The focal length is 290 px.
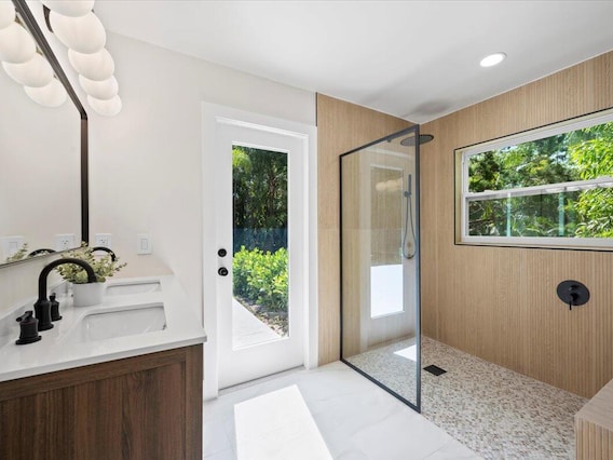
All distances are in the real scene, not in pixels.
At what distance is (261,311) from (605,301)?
2.46 m

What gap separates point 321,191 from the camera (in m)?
2.54

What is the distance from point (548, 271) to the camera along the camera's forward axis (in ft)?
7.13

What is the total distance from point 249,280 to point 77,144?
1371 mm

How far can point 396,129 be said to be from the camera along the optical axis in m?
3.09

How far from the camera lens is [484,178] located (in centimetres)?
271

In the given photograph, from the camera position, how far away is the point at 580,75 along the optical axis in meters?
2.01

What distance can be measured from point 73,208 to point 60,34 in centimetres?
83

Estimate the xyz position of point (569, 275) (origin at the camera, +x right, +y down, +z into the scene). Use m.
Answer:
(1.95, 0.34, 2.05)

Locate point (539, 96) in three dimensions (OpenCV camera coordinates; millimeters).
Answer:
(1866, -1067, 2234)

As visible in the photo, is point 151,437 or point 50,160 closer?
point 151,437

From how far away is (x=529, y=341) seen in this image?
7.49 ft

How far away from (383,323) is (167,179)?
1912 millimetres

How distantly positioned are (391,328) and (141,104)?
235cm

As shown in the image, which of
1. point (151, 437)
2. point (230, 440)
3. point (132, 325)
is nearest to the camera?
point (151, 437)

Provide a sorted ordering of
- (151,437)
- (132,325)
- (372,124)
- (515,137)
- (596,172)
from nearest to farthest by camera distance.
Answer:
(151,437) < (132,325) < (596,172) < (515,137) < (372,124)

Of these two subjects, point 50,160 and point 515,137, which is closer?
point 50,160

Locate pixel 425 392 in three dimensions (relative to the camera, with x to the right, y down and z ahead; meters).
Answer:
(0.90, 1.22, 2.13)

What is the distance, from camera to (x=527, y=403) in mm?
1941

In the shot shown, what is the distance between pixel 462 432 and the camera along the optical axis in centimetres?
169

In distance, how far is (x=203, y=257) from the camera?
2.07 metres

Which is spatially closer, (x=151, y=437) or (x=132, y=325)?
(x=151, y=437)

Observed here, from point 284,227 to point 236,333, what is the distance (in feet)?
3.03
